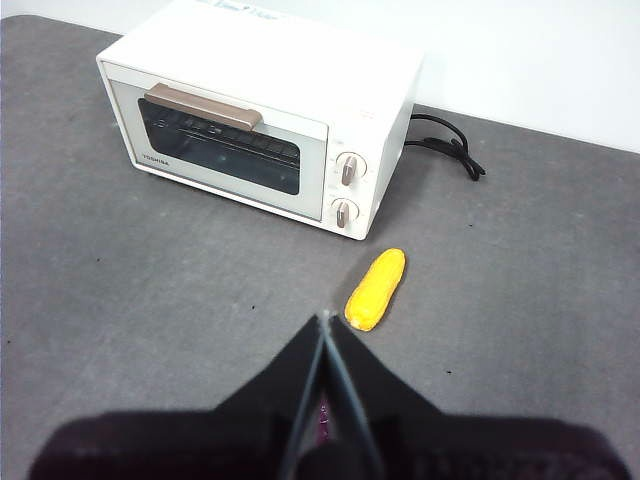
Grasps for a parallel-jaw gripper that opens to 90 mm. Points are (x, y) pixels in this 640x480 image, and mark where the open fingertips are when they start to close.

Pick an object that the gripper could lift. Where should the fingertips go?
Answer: [[355, 281], [397, 303]]

